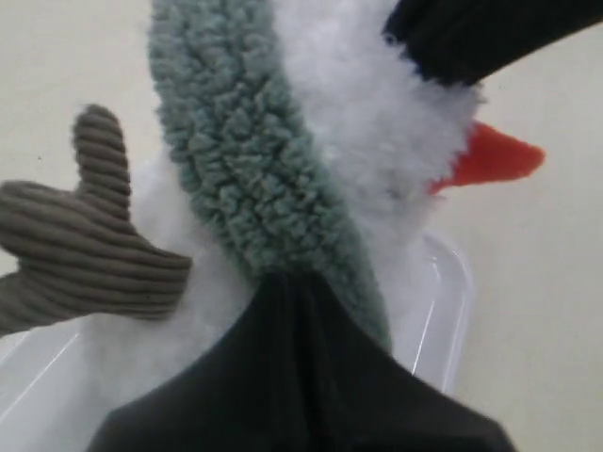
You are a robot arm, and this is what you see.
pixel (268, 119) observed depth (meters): 0.111
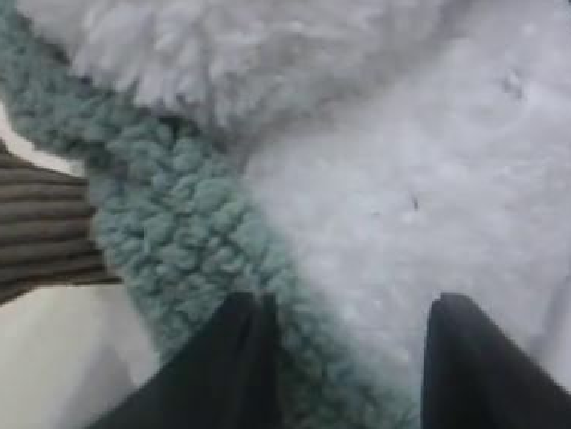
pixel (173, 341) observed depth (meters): 0.123
